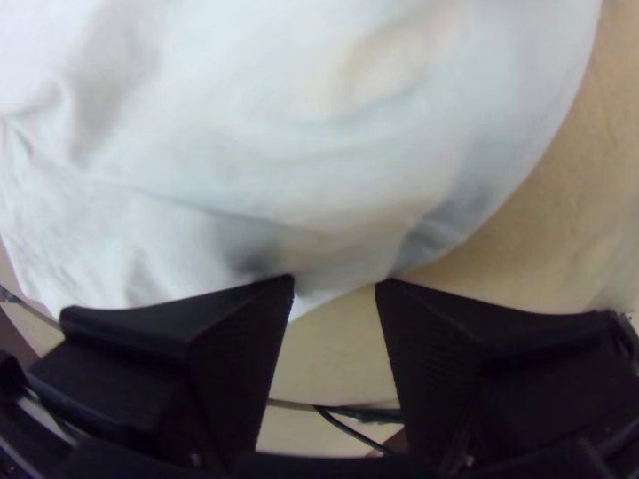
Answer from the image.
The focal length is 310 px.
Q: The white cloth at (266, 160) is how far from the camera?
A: It's about 0.09 m away.
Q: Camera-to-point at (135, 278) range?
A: The camera is 0.12 m from the point at (135, 278).
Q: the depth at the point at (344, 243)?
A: It's 0.10 m away.
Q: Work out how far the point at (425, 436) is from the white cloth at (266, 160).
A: That's roughly 0.09 m.
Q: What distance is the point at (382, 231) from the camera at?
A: Its depth is about 0.10 m.
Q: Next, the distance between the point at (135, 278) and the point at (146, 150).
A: roughly 0.06 m
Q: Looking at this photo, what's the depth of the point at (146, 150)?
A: Around 0.09 m.
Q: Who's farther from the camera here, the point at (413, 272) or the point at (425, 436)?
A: My answer is the point at (413, 272).
